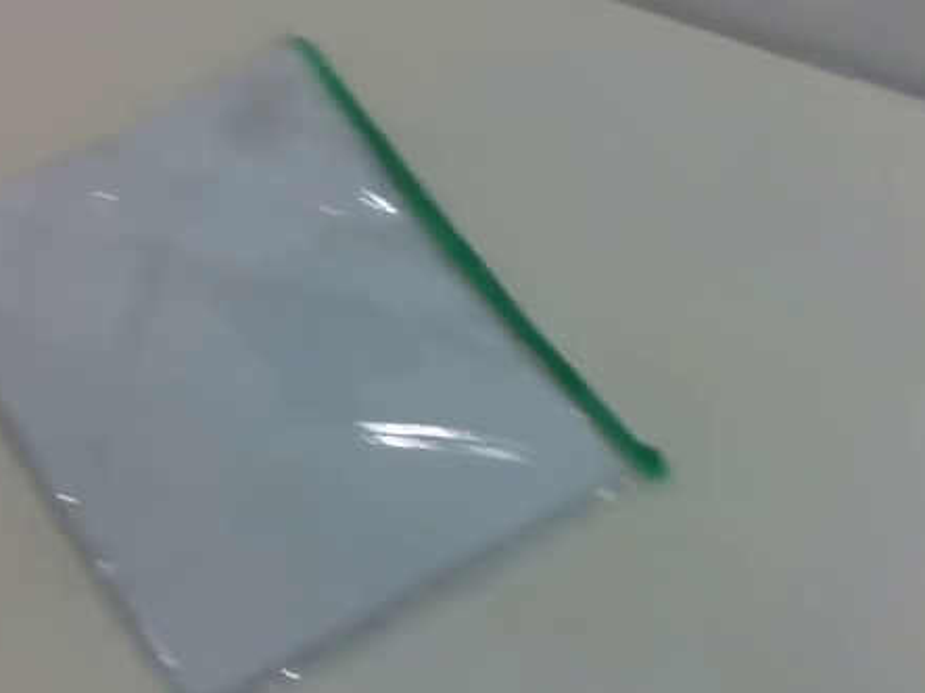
Q1. Can you estimate how wide the bag actually is in cm?
A1. Approximately 21.9 centimetres

Q2. Looking at this photo, what's the depth of the bag in cm?
A2. Approximately 54.9 centimetres

